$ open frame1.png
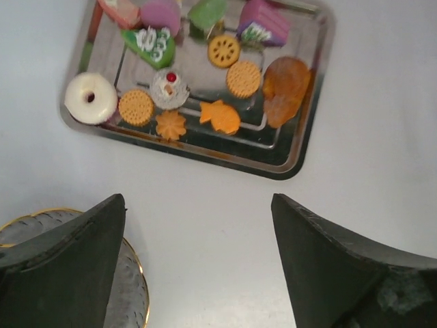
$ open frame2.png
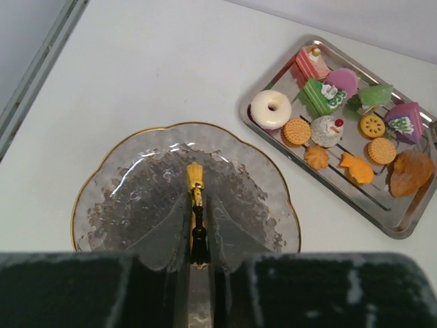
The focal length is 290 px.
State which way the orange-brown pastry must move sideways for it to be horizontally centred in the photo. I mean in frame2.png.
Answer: left
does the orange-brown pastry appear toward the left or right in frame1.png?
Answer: right
